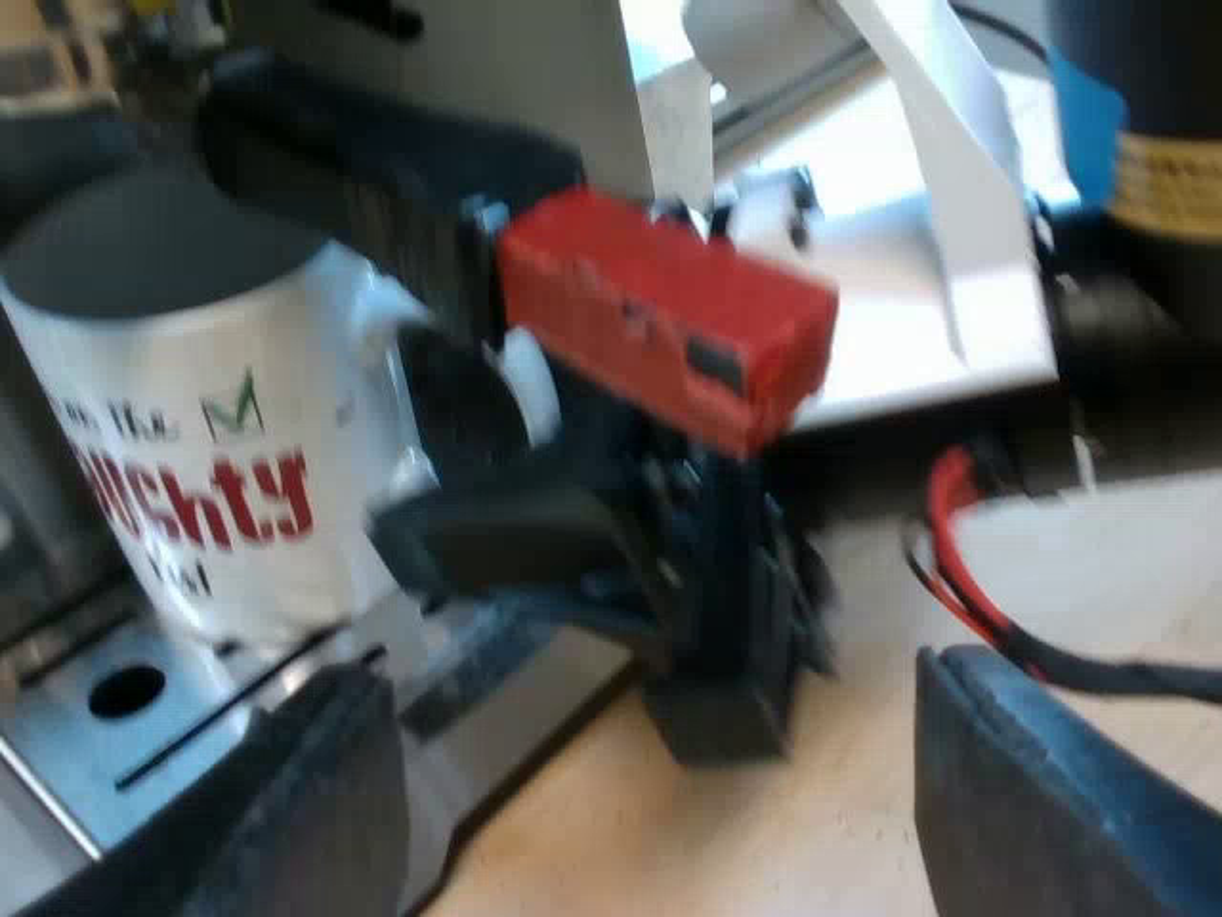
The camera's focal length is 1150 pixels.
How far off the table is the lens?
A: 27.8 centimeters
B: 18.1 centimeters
A
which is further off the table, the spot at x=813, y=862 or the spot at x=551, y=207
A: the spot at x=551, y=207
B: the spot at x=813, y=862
A
